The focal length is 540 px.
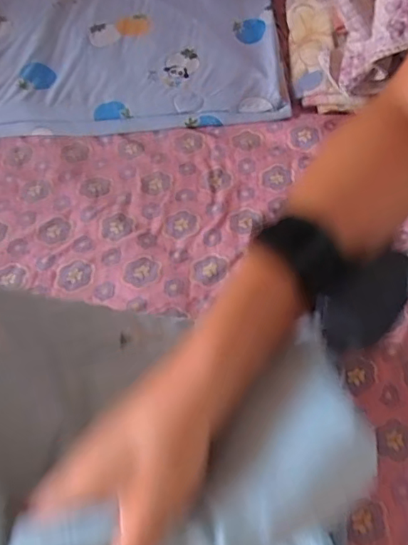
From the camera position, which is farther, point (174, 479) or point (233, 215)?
point (233, 215)

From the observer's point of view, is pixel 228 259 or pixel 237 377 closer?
pixel 237 377

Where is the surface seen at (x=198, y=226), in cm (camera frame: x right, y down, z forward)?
(-0.8, -7.5, 86.2)

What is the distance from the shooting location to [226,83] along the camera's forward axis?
39.92 inches

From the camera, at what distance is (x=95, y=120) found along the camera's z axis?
3.301 ft

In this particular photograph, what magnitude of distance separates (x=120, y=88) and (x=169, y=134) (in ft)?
0.49

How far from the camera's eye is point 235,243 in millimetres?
832

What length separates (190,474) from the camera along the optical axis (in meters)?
0.26

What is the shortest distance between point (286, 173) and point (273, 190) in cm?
4.4

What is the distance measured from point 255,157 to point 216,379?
2.343 ft

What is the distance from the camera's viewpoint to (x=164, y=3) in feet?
3.90

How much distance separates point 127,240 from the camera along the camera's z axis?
0.86 m

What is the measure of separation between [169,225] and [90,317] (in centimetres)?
29.3

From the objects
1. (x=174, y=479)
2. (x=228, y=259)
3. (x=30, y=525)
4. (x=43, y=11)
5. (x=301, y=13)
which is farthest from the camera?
(x=43, y=11)

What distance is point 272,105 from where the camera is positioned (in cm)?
96.7

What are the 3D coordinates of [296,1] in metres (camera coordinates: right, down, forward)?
(0.181, -0.527, 1.033)

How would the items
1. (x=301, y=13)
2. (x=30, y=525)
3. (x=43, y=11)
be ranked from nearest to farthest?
(x=30, y=525) → (x=301, y=13) → (x=43, y=11)

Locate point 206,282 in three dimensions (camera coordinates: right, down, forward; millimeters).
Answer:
(5, 13, 804)

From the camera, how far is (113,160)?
97.0 centimetres

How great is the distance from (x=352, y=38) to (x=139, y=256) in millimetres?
523

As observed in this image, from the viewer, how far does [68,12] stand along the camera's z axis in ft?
3.96

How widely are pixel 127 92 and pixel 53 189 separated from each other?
0.24m

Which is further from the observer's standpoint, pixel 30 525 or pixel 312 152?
pixel 312 152
